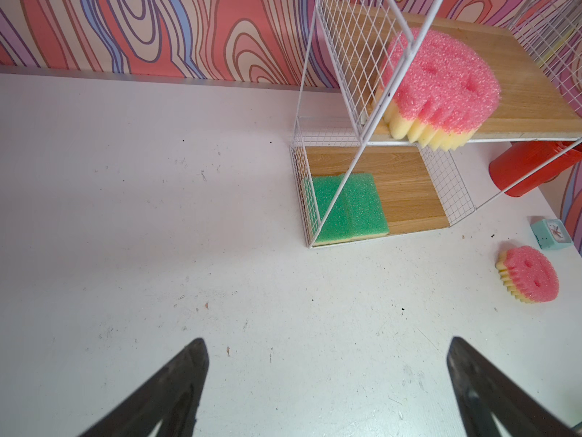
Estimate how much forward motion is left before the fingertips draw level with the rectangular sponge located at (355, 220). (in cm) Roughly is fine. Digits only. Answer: 30
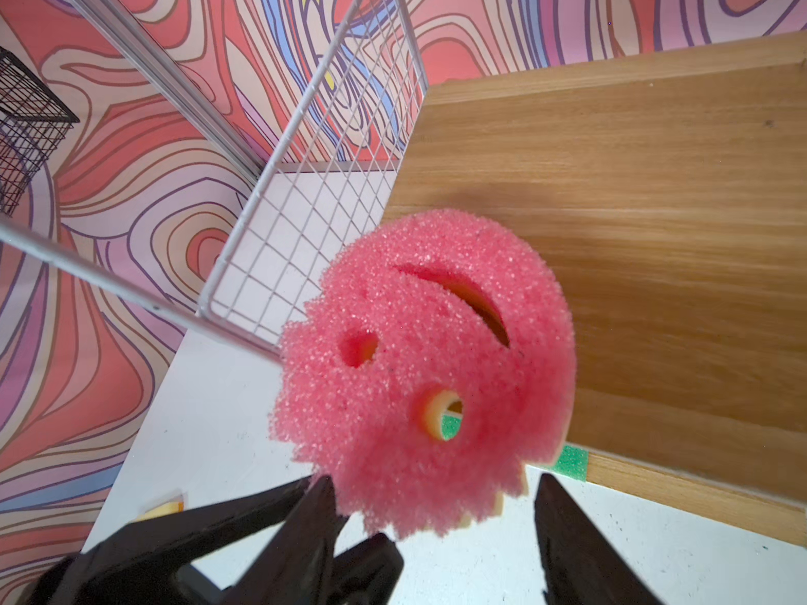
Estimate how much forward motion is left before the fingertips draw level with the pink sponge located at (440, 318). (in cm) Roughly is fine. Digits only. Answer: 4
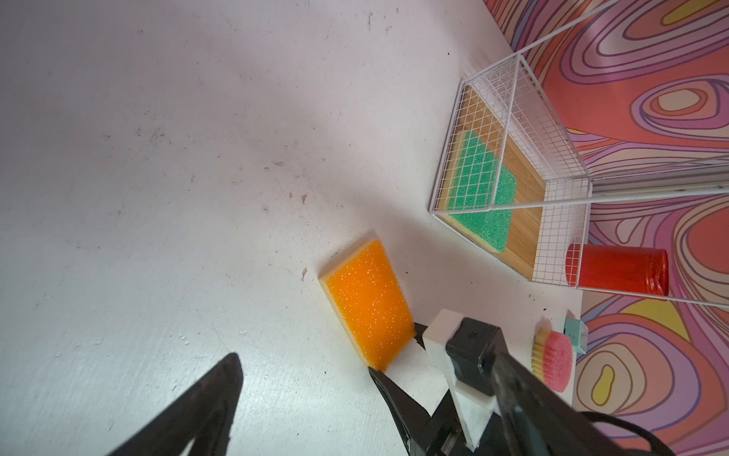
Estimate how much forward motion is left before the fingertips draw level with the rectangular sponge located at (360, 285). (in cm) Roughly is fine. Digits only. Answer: 13
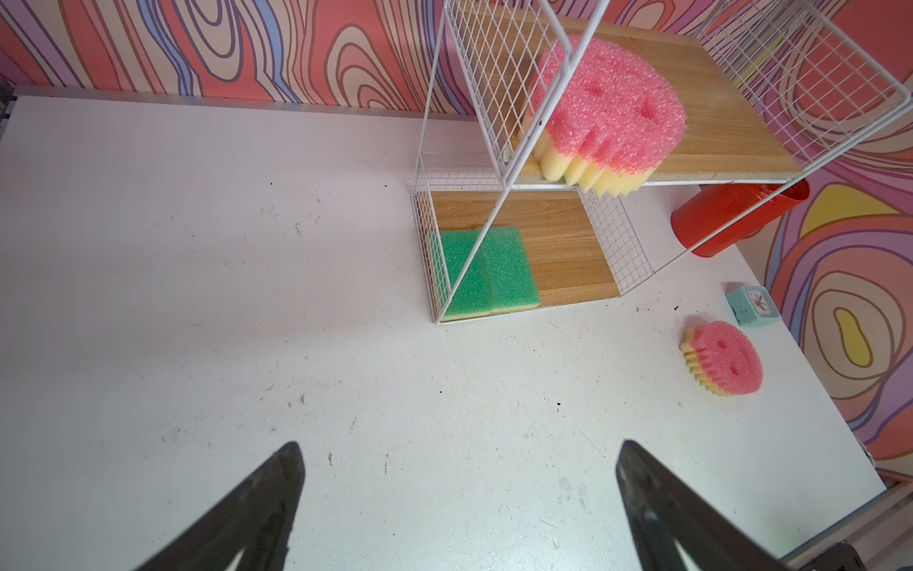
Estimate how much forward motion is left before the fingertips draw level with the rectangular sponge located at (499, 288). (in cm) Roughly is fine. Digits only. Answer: 30
